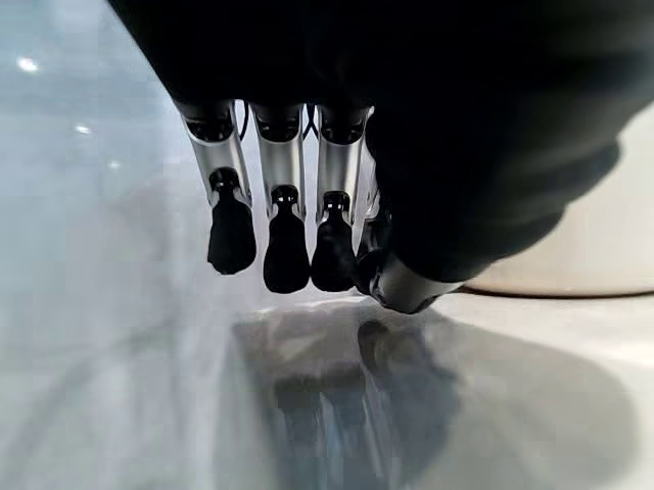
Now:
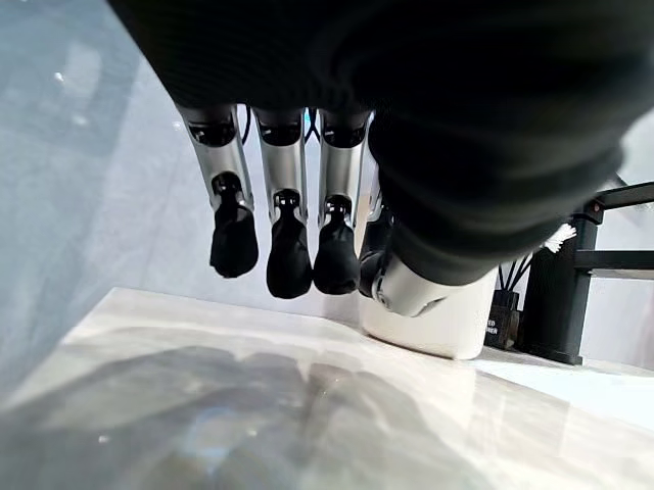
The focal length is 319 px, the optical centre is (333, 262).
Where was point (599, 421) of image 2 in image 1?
out of view
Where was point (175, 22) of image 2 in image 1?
on the gripper
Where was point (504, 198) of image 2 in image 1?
on the gripper
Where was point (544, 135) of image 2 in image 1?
on the gripper
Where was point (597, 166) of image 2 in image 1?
on the gripper
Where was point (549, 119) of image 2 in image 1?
on the gripper
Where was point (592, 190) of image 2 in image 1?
on the gripper
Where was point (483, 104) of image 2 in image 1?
on the gripper
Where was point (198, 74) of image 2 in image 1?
on the gripper
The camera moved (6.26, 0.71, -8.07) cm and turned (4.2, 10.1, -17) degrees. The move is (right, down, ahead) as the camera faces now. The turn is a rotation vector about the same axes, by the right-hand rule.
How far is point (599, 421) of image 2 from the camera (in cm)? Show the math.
Same point in image 1: out of view, so can't triangulate
Depth by eye ~ 14.4 cm
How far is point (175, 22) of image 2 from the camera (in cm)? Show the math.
Same point in image 1: it moves with the camera, so can't triangulate
Depth by eye ~ 5.9 cm
